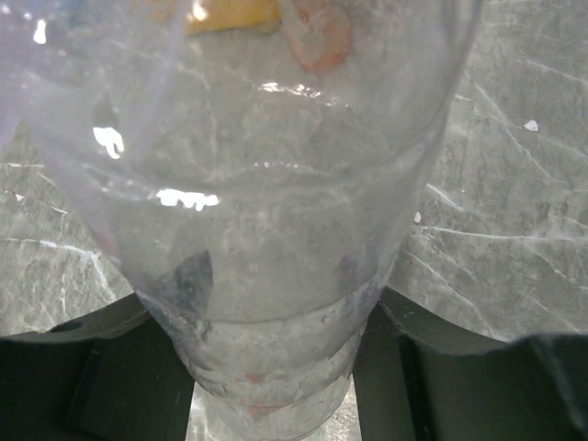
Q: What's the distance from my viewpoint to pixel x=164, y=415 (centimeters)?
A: roughly 9.5 centimeters
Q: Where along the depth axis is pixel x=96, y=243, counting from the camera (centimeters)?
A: roughly 38.6 centimeters
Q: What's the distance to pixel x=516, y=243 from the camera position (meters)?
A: roughly 0.245 meters
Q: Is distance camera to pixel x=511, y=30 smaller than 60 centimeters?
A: yes
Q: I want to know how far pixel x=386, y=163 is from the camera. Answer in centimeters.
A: roughly 30.4 centimeters
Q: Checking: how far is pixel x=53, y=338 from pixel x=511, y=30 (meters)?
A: roughly 0.364 meters
